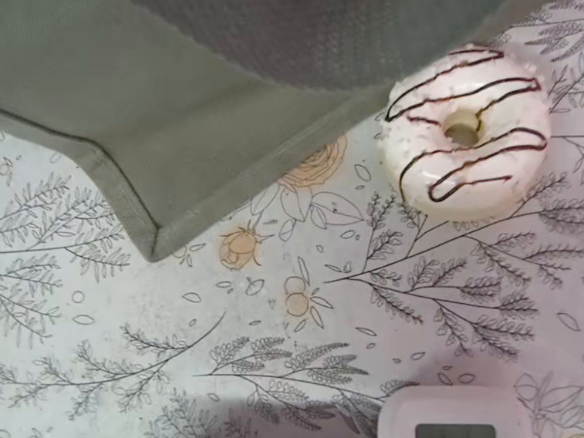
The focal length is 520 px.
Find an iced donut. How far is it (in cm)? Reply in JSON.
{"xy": [467, 128], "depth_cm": 20.9}
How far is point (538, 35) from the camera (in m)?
0.24
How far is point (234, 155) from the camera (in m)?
0.26
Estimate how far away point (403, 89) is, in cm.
21.8
